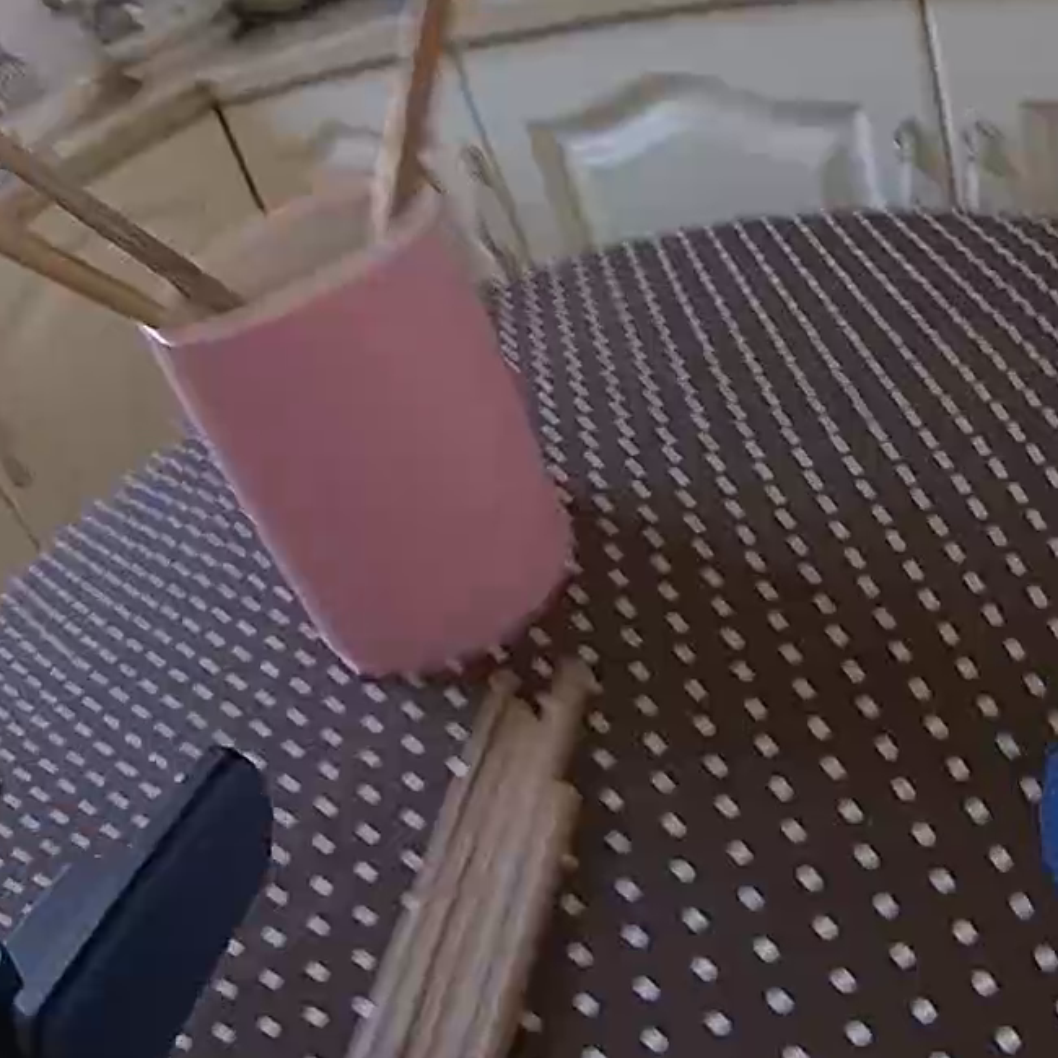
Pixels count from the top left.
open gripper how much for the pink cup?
3.0 inches
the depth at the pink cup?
8.6 inches
